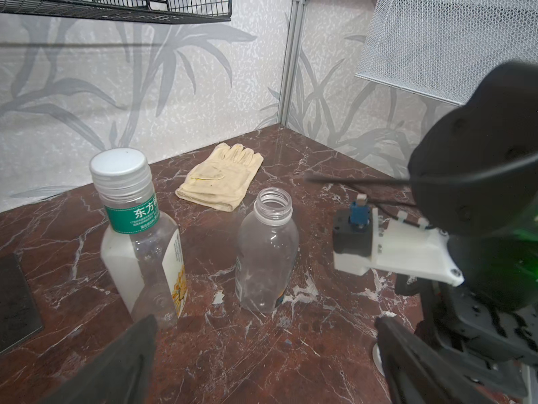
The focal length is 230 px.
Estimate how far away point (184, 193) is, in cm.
46.3
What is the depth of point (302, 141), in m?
0.75
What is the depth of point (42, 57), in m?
0.37
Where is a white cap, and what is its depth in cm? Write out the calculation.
Location: (121, 174)
Edges: (114, 148), (128, 199)
Span in the image = √((128 - 114)² + (199 - 148)²) = 53 px
Actual span ≈ 4.1 cm
Distance from the camera = focal length × actual span / span in the image = 230 × 4.1 / 53 = 17.8 cm
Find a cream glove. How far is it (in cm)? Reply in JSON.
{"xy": [217, 181], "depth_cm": 51.4}
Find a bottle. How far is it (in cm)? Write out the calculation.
Location: (269, 237)
Edges: (238, 244), (296, 254)
Span in the image = √((296 - 238)² + (254 - 244)²) = 59 px
Actual span ≈ 6.5 cm
Distance from the camera = focal length × actual span / span in the image = 230 × 6.5 / 59 = 25.3 cm
